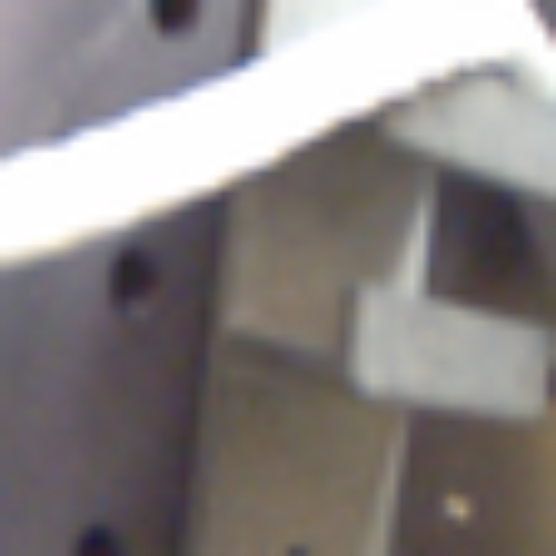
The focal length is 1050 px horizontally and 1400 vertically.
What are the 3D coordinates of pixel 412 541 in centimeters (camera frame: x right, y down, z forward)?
(1.8, 2.8, 14.3)

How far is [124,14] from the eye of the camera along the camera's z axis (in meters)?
0.12

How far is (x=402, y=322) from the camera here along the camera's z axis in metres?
0.10

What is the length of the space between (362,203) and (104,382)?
3.6 cm

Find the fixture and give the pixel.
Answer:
(342, 282)

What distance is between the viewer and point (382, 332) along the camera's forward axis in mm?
102

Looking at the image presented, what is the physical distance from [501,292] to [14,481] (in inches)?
2.92

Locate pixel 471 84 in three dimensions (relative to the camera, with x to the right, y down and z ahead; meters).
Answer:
(0.020, -0.015, 0.107)

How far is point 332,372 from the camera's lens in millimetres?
105

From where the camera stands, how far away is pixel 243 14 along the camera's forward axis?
12.4 cm

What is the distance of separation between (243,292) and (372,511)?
0.096 ft

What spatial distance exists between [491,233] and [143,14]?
5.9 cm

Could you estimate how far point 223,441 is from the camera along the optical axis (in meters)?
0.12

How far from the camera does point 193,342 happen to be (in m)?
0.12

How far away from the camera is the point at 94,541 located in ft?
0.43

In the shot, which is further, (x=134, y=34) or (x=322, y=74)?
(x=134, y=34)

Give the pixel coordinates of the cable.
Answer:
(54, 193)

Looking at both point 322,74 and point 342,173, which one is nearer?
point 322,74
